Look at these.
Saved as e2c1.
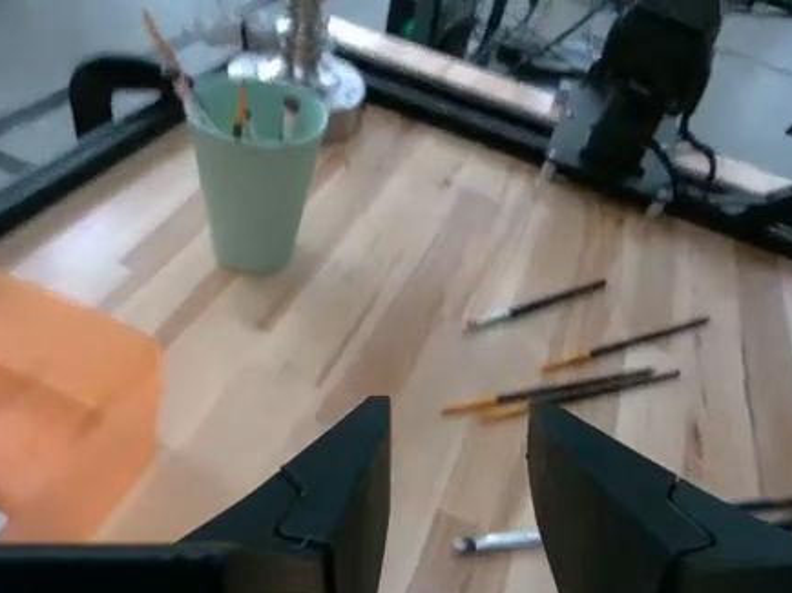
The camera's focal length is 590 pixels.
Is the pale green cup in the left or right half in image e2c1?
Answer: left
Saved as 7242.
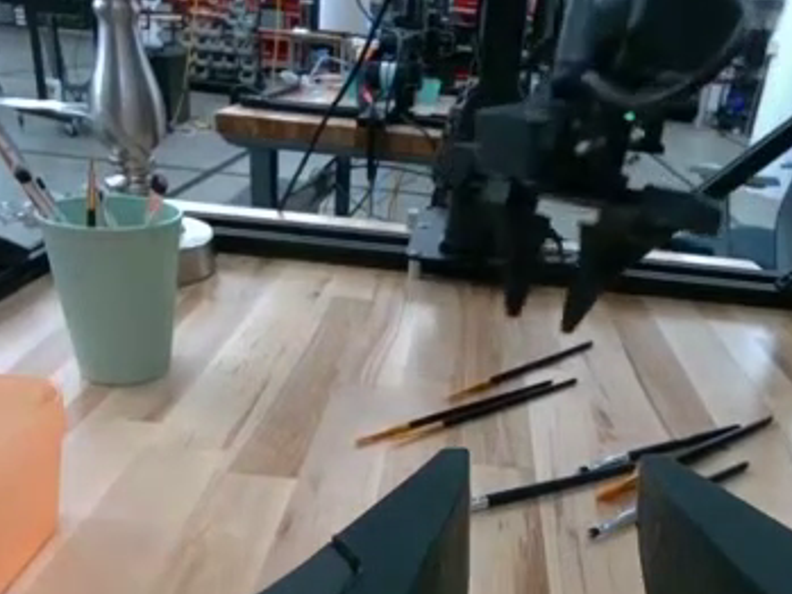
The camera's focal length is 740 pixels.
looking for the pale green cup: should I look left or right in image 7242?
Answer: left
